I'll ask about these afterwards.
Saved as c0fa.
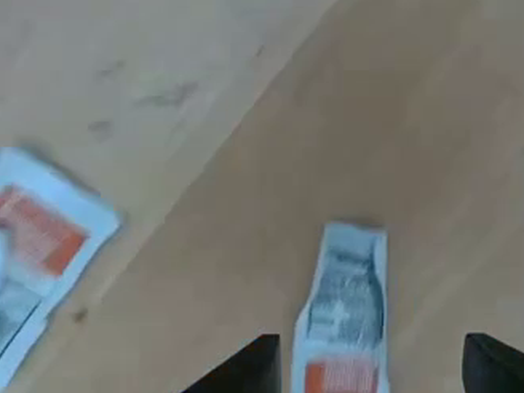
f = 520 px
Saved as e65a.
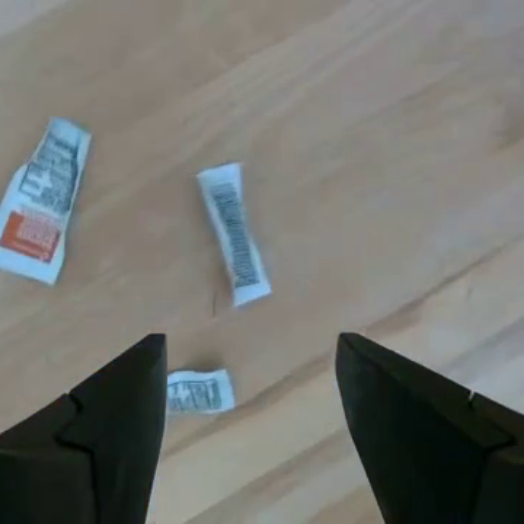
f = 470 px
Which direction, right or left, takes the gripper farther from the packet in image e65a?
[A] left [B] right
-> [B]
